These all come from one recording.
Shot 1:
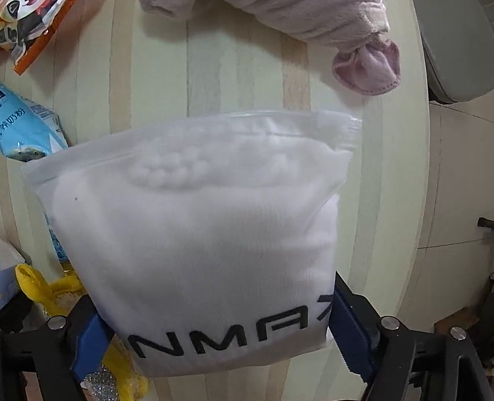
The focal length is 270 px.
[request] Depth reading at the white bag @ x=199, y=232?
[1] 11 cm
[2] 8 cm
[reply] 2
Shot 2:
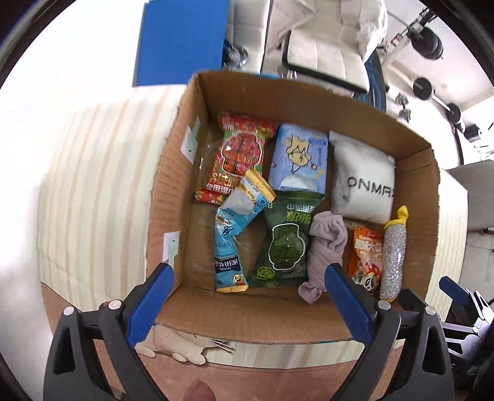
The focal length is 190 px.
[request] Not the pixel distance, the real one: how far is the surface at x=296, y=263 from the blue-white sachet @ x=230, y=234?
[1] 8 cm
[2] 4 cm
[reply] 1
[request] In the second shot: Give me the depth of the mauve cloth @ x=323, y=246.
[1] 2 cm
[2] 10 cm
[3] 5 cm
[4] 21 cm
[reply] 4
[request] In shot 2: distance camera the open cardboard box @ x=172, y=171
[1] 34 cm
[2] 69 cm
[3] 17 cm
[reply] 3
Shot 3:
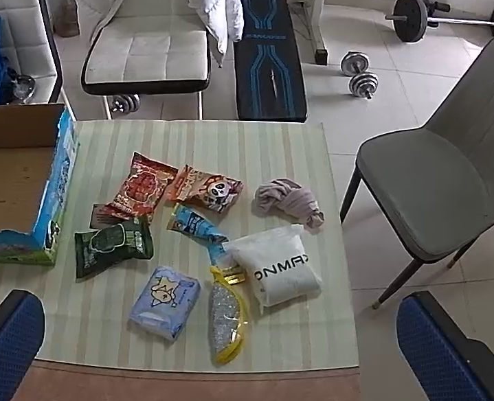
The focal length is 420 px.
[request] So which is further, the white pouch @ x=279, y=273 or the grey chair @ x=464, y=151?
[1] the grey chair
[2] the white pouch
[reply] 1
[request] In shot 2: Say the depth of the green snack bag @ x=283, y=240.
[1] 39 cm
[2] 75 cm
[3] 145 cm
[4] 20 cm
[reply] 4
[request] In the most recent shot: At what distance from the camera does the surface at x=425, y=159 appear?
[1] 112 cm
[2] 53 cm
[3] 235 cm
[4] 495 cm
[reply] 1
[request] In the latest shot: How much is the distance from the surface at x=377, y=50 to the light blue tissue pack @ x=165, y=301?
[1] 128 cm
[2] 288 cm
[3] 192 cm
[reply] 3
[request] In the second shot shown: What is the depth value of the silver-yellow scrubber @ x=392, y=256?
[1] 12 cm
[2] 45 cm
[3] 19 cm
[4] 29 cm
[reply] 3
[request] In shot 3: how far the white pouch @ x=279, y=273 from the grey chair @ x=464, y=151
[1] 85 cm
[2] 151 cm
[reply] 1
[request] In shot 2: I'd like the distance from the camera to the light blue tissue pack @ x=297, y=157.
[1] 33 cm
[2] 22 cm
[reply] 2
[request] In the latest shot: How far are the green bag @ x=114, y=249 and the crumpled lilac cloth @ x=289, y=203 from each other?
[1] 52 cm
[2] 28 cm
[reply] 2
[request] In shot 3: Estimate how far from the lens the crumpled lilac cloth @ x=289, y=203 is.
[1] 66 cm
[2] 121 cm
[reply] 1
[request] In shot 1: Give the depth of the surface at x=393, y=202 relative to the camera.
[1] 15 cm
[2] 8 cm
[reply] 1
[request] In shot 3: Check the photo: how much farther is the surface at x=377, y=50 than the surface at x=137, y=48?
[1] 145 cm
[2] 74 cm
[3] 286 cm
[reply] 2
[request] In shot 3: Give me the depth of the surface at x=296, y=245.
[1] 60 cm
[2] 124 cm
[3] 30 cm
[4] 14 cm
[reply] 1
